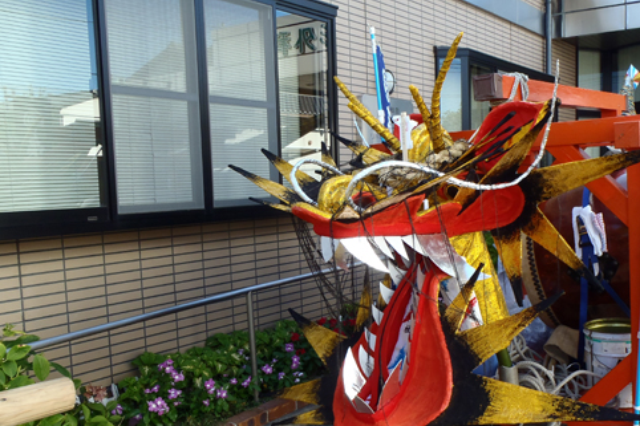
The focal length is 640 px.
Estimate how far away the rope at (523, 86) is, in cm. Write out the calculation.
Endpoints: (511, 72), (511, 100)
Actual size ≈ 13.6 cm
Apparent size = 100 − 72 = 28 px
Depth = focal length × actual size / apparent size = 640 × 13.6 / 28 = 310.9 cm
